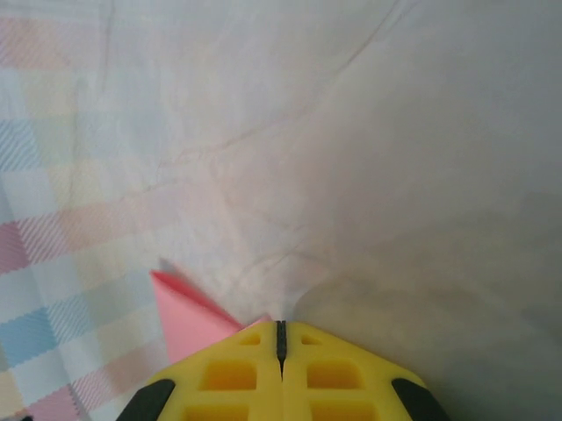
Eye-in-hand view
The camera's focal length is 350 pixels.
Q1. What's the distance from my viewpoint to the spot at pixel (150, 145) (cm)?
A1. 12.6 centimetres

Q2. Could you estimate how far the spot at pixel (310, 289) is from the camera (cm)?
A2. 8.5 centimetres

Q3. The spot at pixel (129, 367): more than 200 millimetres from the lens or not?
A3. yes

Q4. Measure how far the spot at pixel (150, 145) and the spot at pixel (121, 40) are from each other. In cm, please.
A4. 3.7 centimetres

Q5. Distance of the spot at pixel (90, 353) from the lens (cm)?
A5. 36.8 centimetres

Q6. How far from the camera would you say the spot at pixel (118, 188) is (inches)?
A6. 6.4 inches

